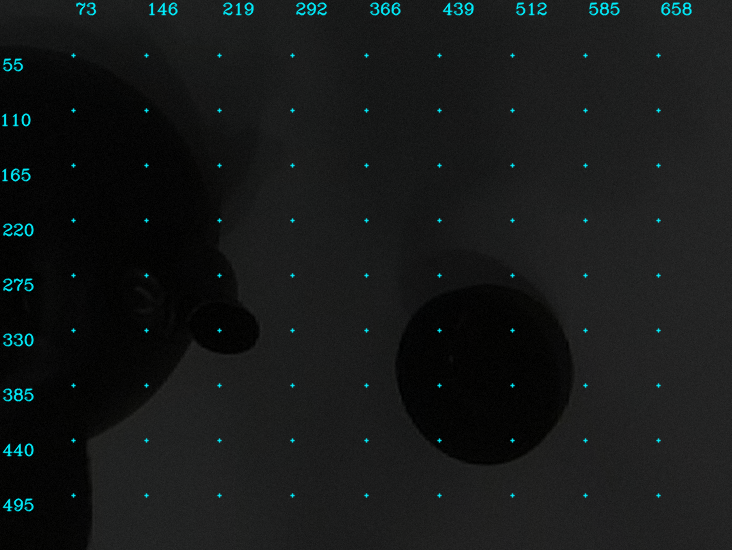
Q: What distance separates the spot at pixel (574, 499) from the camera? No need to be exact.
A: 335 millimeters.
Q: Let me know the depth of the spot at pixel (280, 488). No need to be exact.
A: 383 millimeters.
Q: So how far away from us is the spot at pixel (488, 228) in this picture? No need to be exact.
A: 340 millimeters.
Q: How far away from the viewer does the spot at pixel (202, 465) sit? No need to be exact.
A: 393 millimeters.
